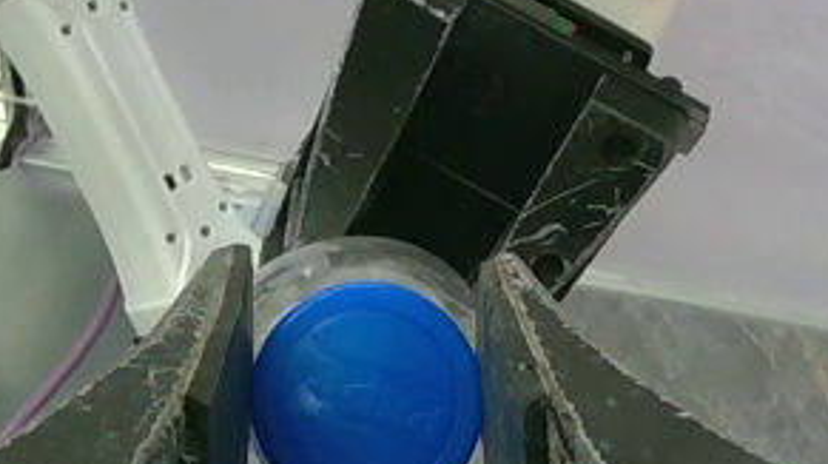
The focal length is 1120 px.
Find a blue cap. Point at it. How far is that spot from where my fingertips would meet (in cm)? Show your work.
Where the fingertips would meet: at (369, 278), depth ≈ 14.9 cm
Blue cap: at (368, 411), depth ≈ 11.4 cm
Forward = object depth - fingertip depth = 11.4 - 14.9 = -3.5 cm
Right of the fingertips ≈ 0.0 cm
Down from the fingertips ≈ 1.0 cm
Total distance = √(forward² + right² + down²) = √((-3.5)² + 0.0² + 1.0²) = 3.6 cm
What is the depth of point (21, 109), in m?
0.878
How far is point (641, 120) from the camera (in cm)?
23.8
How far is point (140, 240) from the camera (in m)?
0.535
